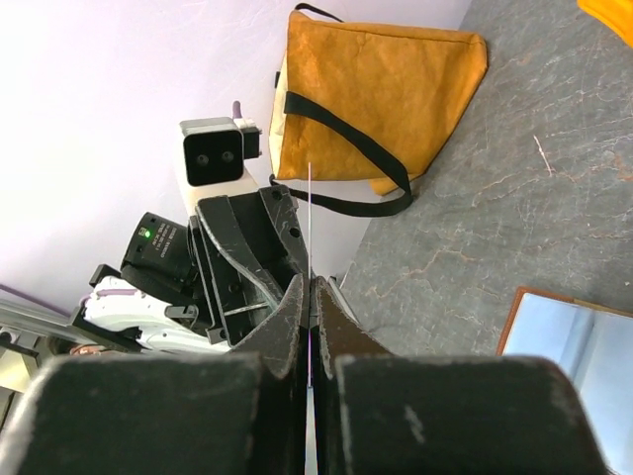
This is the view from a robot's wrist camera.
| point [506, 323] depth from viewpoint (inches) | 13.8 |
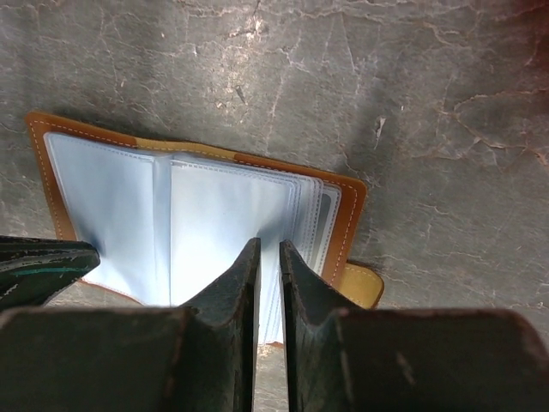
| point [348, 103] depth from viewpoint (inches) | 5.1 |
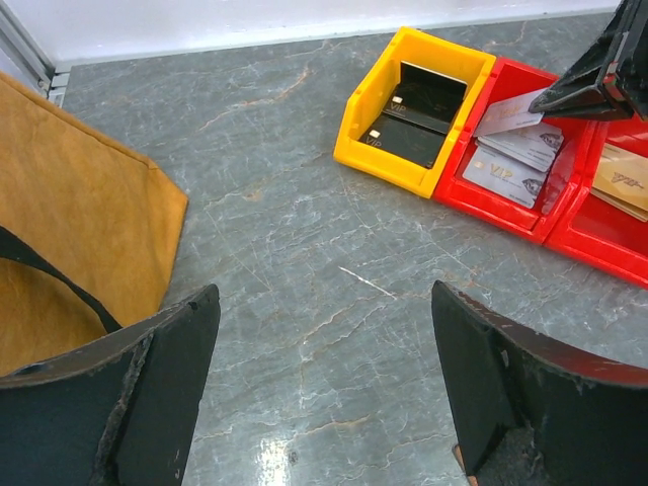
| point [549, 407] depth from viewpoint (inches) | 2.8 |
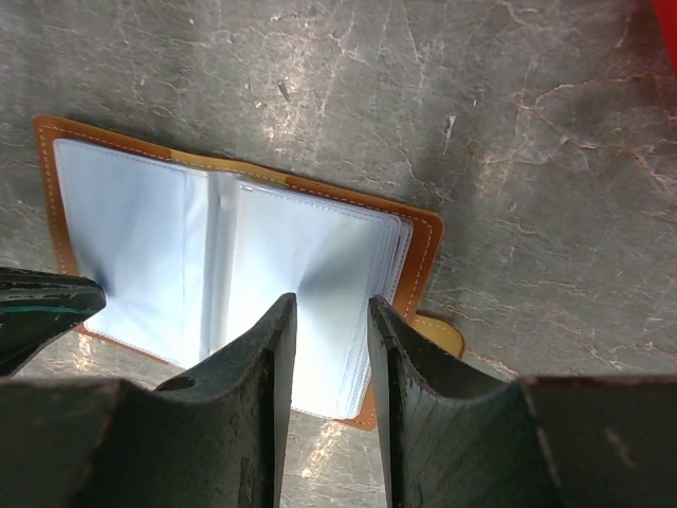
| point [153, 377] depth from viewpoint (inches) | 8.2 |
